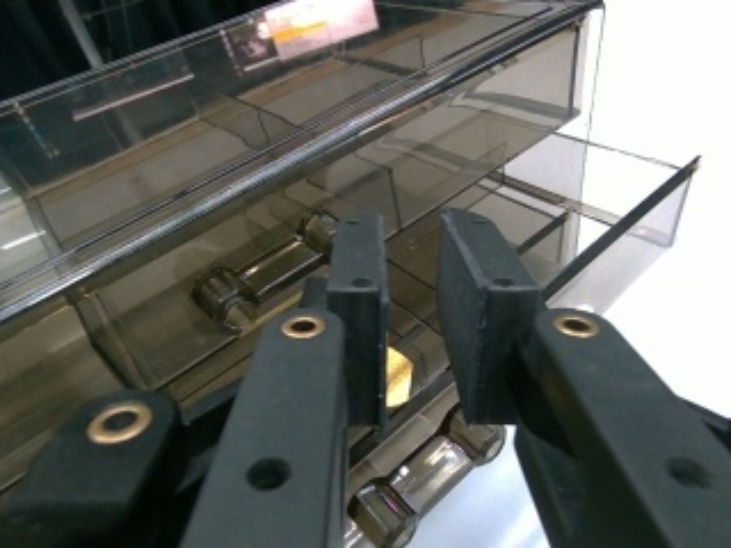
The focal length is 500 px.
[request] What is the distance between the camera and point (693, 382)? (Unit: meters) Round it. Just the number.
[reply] 0.16
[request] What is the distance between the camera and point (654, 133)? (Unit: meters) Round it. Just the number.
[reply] 0.28
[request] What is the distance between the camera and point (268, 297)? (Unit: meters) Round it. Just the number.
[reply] 0.10
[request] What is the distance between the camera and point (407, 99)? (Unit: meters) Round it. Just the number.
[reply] 0.11
